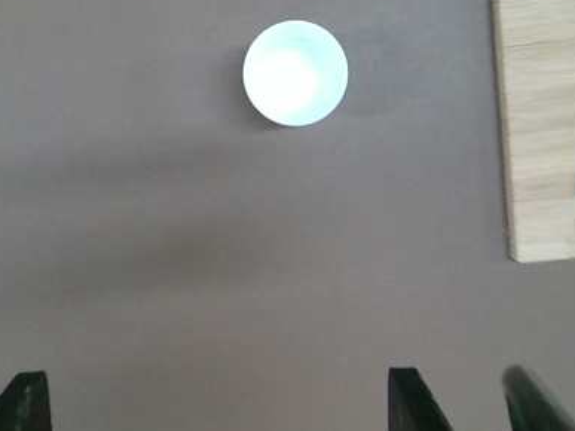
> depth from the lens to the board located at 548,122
49.4 cm
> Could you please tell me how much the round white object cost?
The photo can't show that.
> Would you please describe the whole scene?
A plain grey-brown surface fills most of the view, with a round white object near the top. A pale wooden board is partly visible at the upper right. Dark gripper parts show along the bottom edge.
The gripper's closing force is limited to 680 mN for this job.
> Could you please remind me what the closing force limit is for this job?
The closing force limit is 680 mN.
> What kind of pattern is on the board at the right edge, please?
Light wood grain
